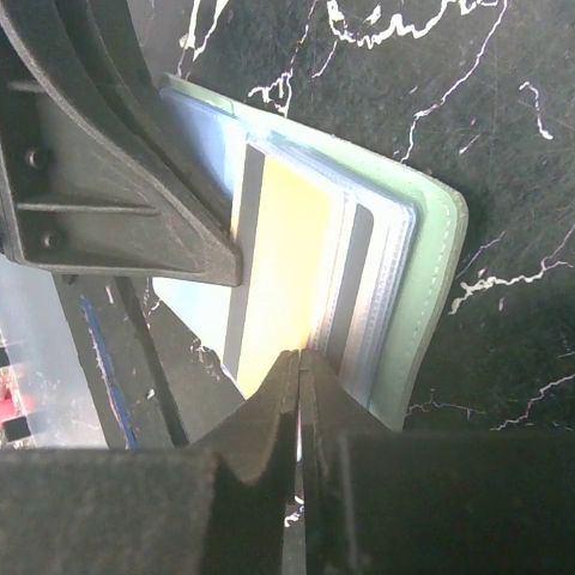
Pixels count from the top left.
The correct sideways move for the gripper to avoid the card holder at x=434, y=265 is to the left.
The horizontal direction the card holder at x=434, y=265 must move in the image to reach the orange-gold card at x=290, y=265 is left.
